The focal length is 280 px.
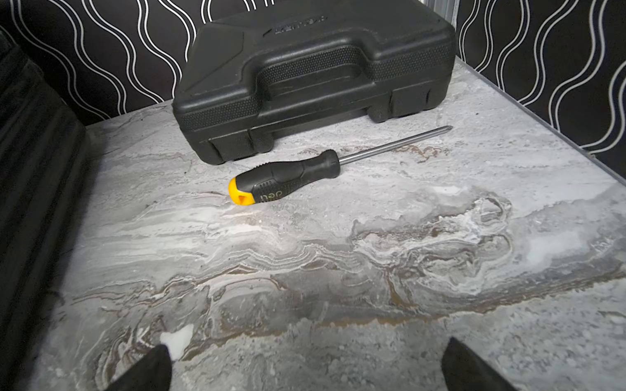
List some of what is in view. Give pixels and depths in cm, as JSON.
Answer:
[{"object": "flat black tool case", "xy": [312, 68], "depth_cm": 25.2}, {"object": "yellow-capped screwdriver", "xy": [283, 176], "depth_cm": 21.3}]

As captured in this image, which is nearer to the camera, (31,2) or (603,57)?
(603,57)

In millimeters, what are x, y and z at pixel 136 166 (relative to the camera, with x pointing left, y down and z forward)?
(184, -28, 292)

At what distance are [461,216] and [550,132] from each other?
0.350ft

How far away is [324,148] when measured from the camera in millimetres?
252

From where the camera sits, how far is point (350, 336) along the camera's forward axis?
0.484 feet

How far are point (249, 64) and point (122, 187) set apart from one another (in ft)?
0.547

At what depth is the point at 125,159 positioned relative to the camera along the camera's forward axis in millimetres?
306

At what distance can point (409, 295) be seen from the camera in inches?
6.11

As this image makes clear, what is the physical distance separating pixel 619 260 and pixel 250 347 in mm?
205

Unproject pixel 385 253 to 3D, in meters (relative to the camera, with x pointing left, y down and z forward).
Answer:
(-0.046, 0.035, 0.175)

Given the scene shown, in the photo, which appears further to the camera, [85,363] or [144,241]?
[144,241]

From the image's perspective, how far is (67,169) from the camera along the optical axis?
0.262m

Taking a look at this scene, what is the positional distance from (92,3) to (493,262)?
47.6 centimetres

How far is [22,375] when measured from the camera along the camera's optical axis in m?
0.169

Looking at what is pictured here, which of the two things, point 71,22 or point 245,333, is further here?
point 71,22

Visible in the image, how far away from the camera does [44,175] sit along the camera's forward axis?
23.2cm

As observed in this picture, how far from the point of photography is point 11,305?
17.3cm
